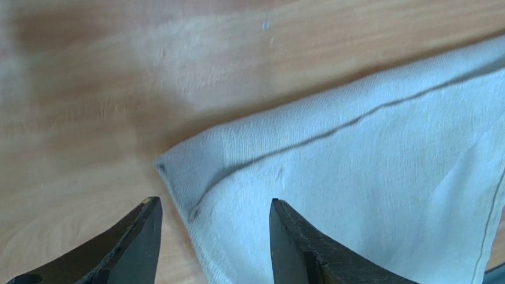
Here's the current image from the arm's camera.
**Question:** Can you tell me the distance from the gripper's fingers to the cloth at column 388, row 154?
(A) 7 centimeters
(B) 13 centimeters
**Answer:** (B)

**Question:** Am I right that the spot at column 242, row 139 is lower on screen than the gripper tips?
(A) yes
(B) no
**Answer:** (B)

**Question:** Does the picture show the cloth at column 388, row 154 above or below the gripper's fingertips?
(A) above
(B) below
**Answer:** (A)

